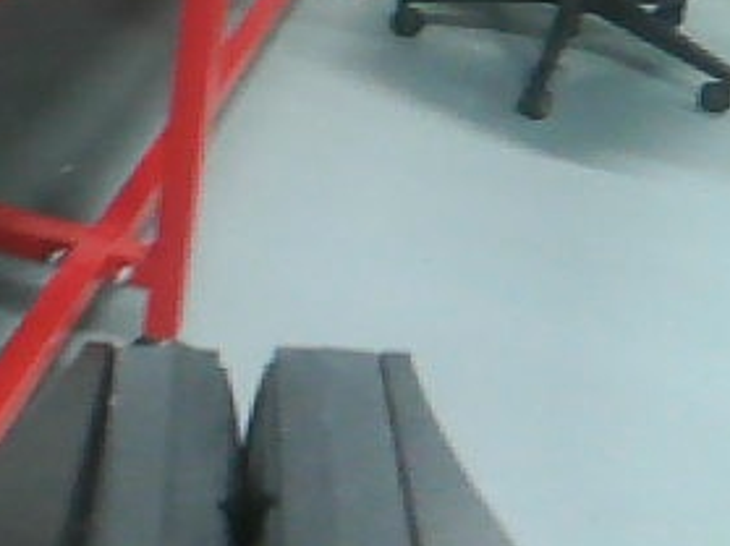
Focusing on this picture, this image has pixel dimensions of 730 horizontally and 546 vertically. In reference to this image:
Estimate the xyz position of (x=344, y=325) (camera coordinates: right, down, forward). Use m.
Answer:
(-0.027, 0.066, 1.667)

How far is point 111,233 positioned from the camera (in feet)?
4.768

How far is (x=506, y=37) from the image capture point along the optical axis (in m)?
2.567

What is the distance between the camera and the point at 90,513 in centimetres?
9.6

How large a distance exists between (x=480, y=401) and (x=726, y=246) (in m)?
0.608

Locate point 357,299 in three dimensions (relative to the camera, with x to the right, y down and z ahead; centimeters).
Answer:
(-1.1, 3.4, 172.4)

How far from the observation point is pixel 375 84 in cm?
229.1

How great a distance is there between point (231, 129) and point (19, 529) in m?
1.991

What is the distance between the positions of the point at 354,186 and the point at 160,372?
1865 millimetres

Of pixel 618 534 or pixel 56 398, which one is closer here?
pixel 56 398

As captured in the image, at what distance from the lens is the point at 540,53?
2.525 m

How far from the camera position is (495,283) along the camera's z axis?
1817 mm

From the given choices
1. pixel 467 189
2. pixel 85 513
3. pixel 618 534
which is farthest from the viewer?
pixel 467 189

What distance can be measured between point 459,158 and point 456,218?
197 mm

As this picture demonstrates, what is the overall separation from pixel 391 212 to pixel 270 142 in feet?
0.820

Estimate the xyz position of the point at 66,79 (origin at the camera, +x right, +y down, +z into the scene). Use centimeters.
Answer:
(-48.3, -31.3, 204.5)

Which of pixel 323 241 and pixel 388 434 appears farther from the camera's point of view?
pixel 323 241

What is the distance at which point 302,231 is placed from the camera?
1.836m

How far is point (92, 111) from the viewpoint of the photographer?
1959 millimetres

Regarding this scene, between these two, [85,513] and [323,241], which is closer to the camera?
[85,513]

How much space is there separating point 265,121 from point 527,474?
833mm

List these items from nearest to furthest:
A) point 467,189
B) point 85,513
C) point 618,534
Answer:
1. point 85,513
2. point 618,534
3. point 467,189

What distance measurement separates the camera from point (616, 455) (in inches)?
61.39
